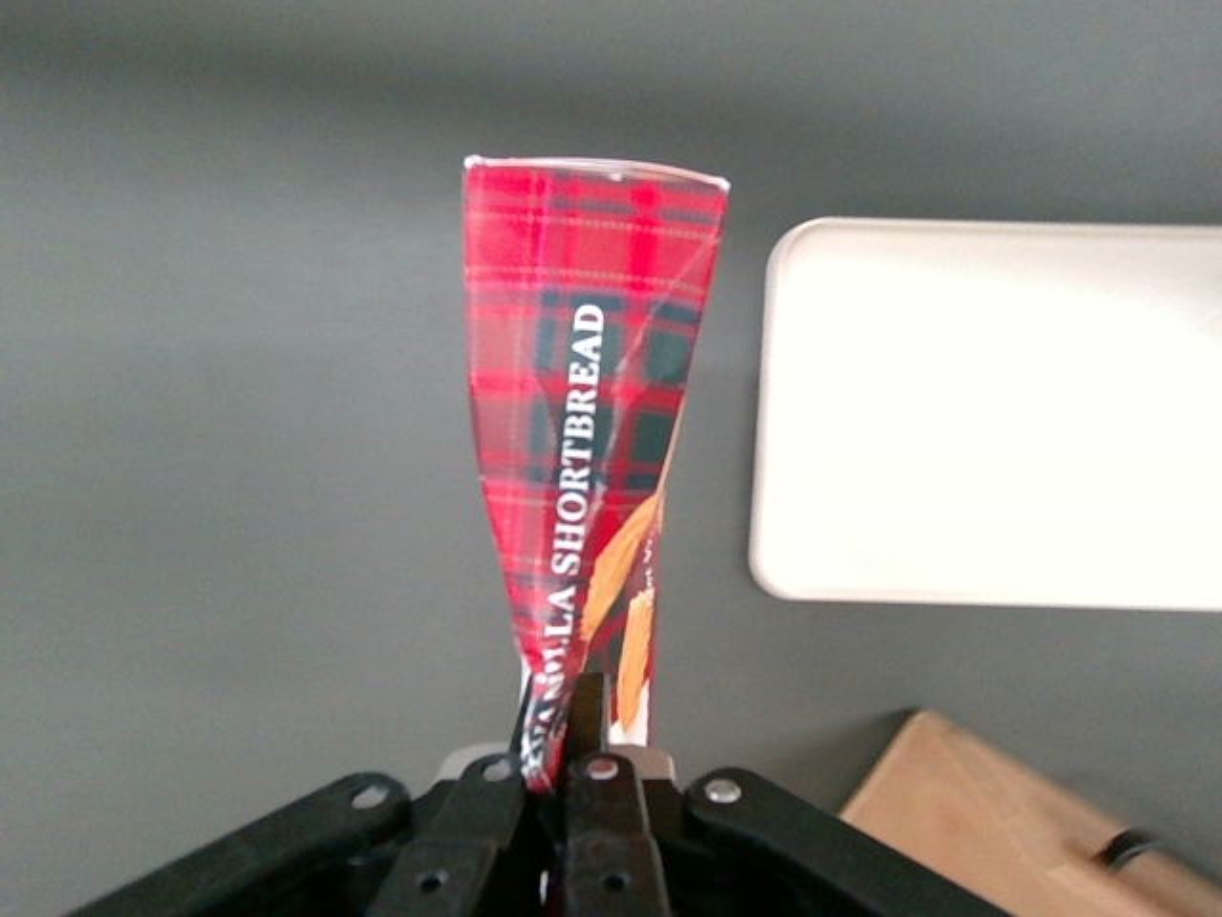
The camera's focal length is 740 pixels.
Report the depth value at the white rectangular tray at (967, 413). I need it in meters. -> The white rectangular tray at (967, 413) sits about 0.515 meters away.
